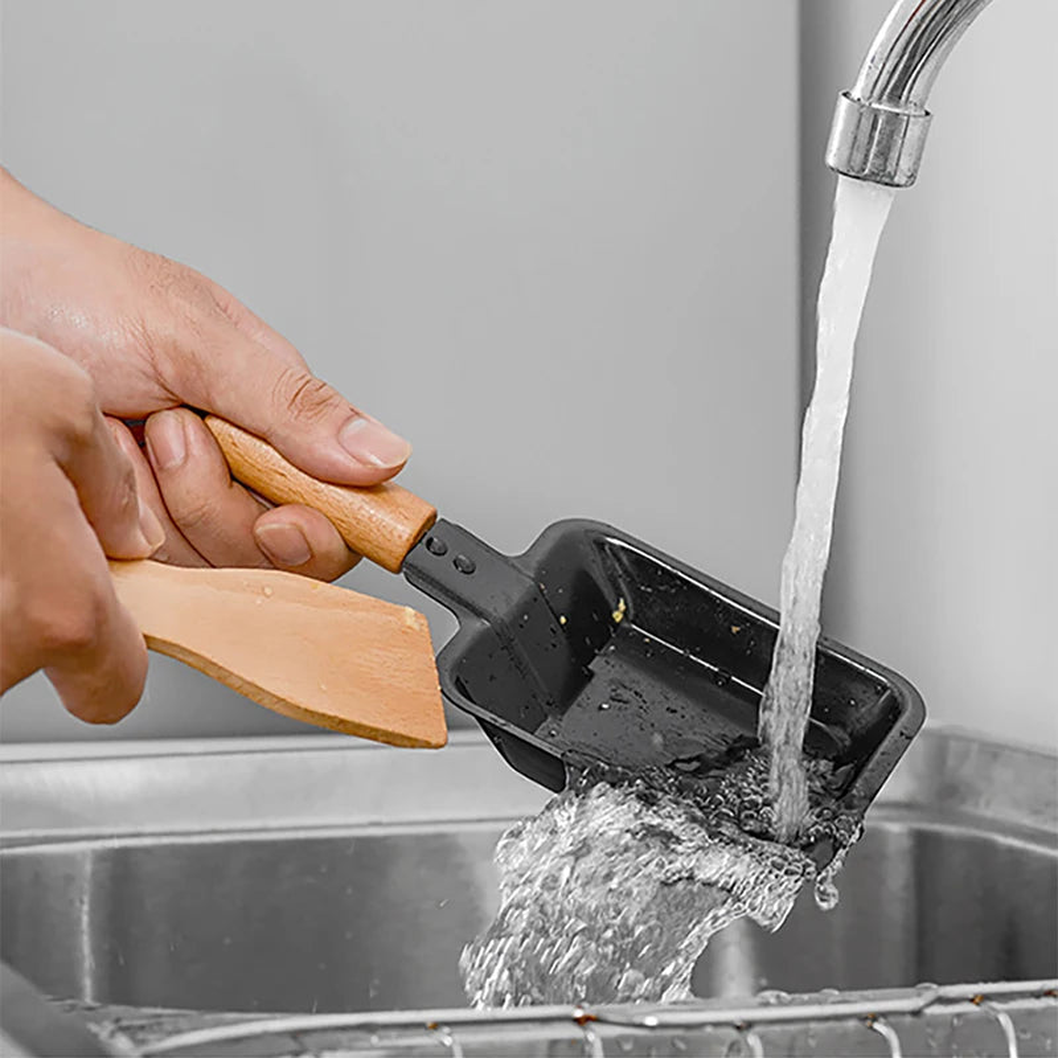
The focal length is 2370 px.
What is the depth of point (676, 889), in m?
0.683
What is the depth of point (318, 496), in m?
0.762
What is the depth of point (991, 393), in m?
0.833
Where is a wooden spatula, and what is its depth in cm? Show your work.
Location: (295, 647)
Edges: (113, 575), (441, 702)
Span in the image = sqrt((441 - 113)^2 + (702 - 575)^2) = 352 px
True span ≈ 9.3 cm
Depth = focal length * true span / span in the image = 2370 * 9.3 / 352 = 62.6 cm
